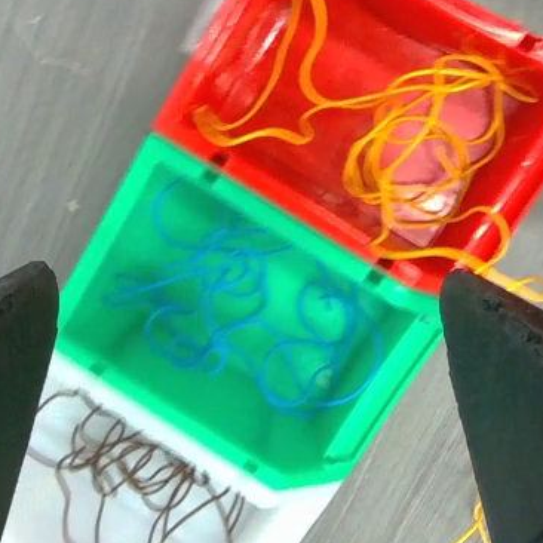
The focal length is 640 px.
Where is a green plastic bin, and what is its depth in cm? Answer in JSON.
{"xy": [297, 444], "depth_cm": 34.6}
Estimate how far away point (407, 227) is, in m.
0.356
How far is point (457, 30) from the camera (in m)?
0.287
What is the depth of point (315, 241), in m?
0.293
